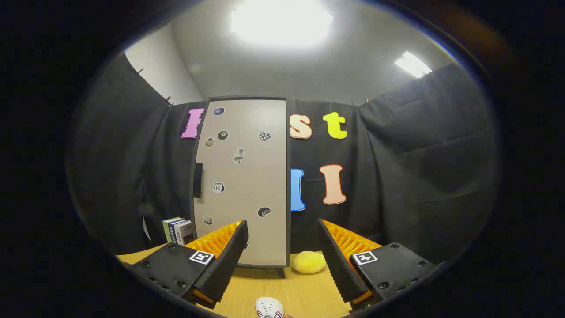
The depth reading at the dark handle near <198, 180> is 43.0 centimetres.
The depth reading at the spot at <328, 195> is 90.2 centimetres.
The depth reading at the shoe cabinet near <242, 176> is 46.0 centimetres.
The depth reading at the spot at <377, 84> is 158.4 centimetres.
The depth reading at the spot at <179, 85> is 126.6 centimetres.
